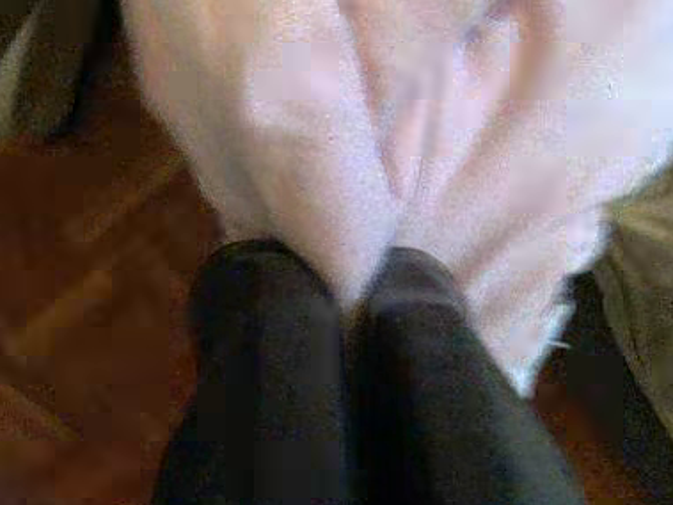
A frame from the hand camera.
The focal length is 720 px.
<question>Please identify which of the spot at (316,38) and the spot at (622,64) is nearest the camera.</question>
<answer>That would be the spot at (316,38).</answer>
<question>Looking at this photo, would you say the spot at (435,283) is nearer to the camera than the spot at (556,57)? (yes/no)</question>
<answer>yes</answer>
<question>Work out how far the spot at (634,118) is from the camera's viewpoint.</question>
<answer>107mm, roughly.</answer>
<question>Tell me if the blanket at pixel (427,48) is beyond 49mm from the camera. (yes/no)</question>
<answer>yes</answer>
<question>What is the Euclidean distance between the spot at (414,244) and the blanket at pixel (427,48)?</question>
<answer>That's roughly 25mm.</answer>
<question>At what distance from the camera does the spot at (562,130) appear?</question>
<answer>The spot at (562,130) sits about 103mm away.</answer>
<question>Give me the depth of the spot at (414,244).</question>
<answer>94mm.</answer>
